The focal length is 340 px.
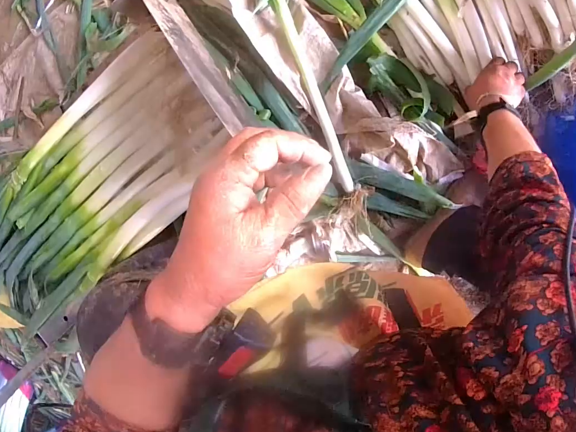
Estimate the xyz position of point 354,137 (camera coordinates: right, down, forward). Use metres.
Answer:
(0.118, -0.142, 0.597)

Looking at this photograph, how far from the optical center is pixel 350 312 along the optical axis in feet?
1.543

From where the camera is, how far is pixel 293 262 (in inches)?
28.77

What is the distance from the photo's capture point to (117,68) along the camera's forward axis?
43.7 cm

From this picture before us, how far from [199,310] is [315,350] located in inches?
8.91

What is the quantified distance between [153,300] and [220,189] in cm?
8.6

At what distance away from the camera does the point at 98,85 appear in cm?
44.2

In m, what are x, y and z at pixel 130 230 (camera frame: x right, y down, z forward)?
(-0.251, 0.026, 0.501)

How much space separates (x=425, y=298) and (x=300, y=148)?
0.339 metres

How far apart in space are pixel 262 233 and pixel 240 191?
29 millimetres

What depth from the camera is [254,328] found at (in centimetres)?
23.4

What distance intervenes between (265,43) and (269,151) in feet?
1.445

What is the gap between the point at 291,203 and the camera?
200mm

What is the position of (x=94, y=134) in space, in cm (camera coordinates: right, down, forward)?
(-32.5, -12.4, 49.0)

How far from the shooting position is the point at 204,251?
18.9 cm

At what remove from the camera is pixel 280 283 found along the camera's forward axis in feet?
1.362

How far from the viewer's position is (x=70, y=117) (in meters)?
0.460
